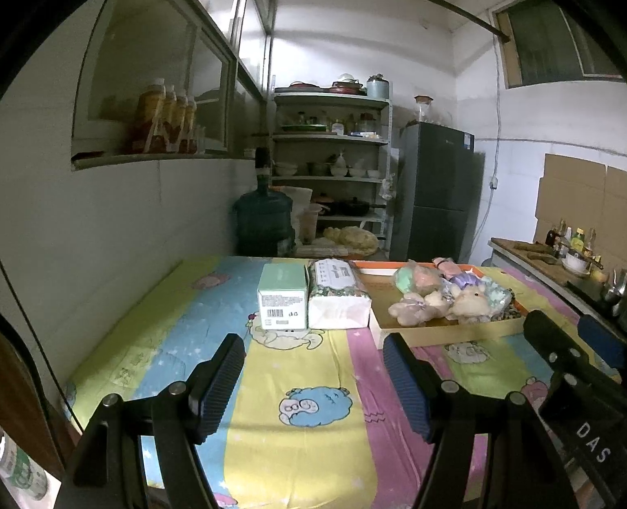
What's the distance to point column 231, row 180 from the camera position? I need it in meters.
~1.054 m.
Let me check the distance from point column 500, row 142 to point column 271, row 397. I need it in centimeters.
~238.6 cm.
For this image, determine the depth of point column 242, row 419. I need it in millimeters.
~200 mm.
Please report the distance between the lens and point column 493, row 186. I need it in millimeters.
~1708 mm.
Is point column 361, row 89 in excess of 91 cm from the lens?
Yes.
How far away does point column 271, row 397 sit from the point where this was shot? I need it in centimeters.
~23.0 cm.
